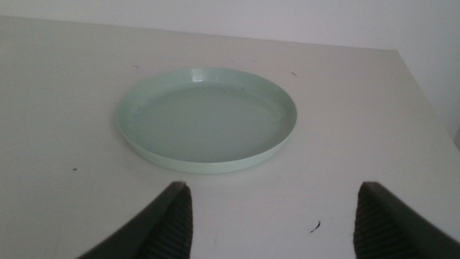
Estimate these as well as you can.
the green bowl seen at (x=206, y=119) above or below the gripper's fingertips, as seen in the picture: above
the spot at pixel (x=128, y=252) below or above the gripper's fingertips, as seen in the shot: below
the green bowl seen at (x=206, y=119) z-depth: 41.8 cm
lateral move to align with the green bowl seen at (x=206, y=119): 5.9 cm to the left
